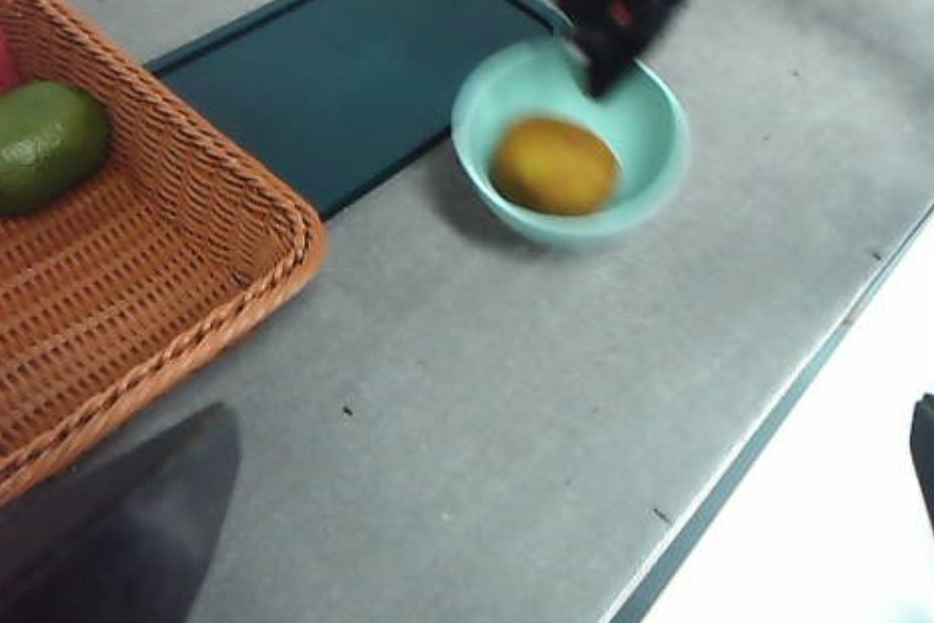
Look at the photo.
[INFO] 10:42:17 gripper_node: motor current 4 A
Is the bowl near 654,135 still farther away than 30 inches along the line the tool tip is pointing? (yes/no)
no
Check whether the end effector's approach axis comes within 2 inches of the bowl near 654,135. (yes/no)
no
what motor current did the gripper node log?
It logged a motor current of 4 A.
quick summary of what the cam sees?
A grey tabletop with a woven basket holding a green fruit, a dark teal board or tray, and a light teal bowl with a yellowish fruit-like item in it, plus dark gripper parts at the edges.
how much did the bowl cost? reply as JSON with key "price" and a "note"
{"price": null, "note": "can't tell the price from a photo"}
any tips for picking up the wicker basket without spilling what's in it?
Grip it firmly by the rim and keep it level while lifting so the contents don't roll out.
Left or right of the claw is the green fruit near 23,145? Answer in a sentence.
For the green fruit near 23,145, it's left.
